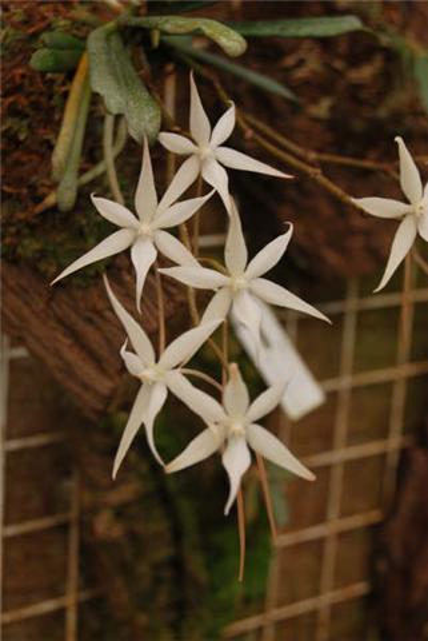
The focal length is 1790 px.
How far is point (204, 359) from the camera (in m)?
0.69
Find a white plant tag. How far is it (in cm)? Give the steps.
Pixel: (282, 365)
Edges: (232, 313), (311, 410)
Apparent size = √((311 − 232)² + (410 − 313)²) = 125 px
Actual size ≈ 4.8 cm
Depth = focal length × actual size ÷ apparent size = 1790 × 4.8 ÷ 125 = 68.7 cm
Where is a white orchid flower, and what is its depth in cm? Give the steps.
Pixel: (155, 375)
Edges: (107, 279), (115, 474)
Apparent size = √((115 − 107)² + (474 − 279)²) = 195 px
Actual size ≈ 5.5 cm
Depth = focal length × actual size ÷ apparent size = 1790 × 5.5 ÷ 195 = 50.5 cm
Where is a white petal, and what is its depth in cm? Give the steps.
Pixel: (132, 426)
Edges: (114, 477), (147, 386)
Apparent size = √((147 − 114)² + (477 − 386)²) = 97 px
Actual size ≈ 2.7 cm
Depth = focal length × actual size ÷ apparent size = 1790 × 2.7 ÷ 97 = 49.8 cm
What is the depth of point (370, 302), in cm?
80.6
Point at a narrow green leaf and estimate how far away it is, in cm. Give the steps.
Pixel: (75, 154)
Edges: (63, 210), (87, 75)
Apparent size = √((87 − 63)² + (210 − 75)²) = 137 px
Actual size ≈ 4.3 cm
Depth = focal length × actual size ÷ apparent size = 1790 × 4.3 ÷ 137 = 56.2 cm
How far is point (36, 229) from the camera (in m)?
0.59
